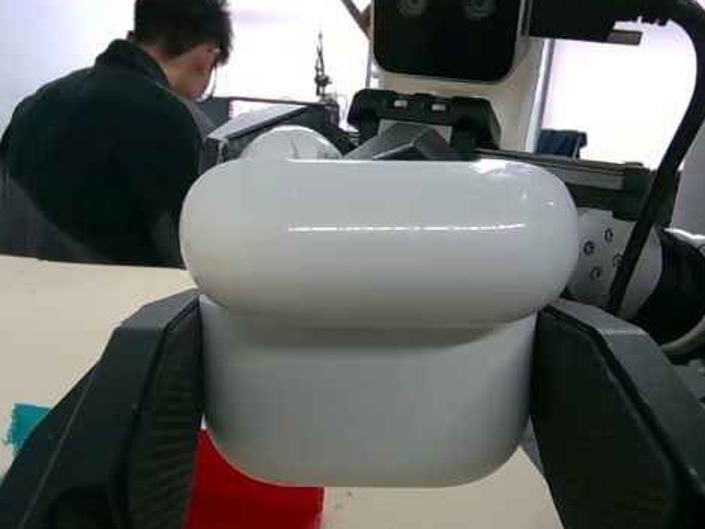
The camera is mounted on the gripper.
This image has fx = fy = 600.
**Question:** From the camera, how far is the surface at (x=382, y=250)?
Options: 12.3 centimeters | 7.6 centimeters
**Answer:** 7.6 centimeters

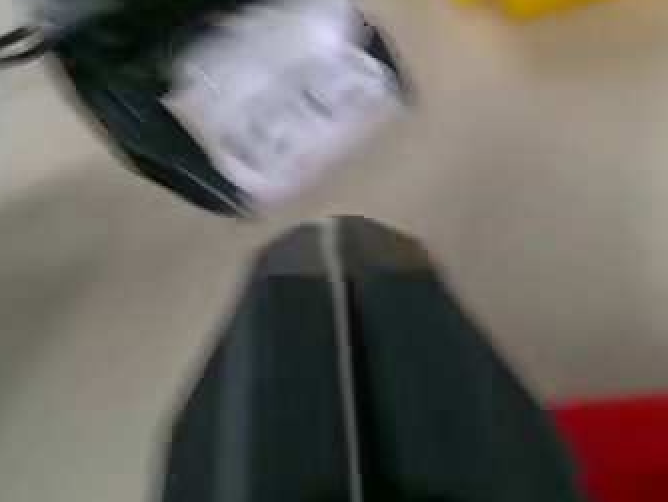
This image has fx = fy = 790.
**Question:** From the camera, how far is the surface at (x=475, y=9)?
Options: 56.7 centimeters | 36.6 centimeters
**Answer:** 36.6 centimeters

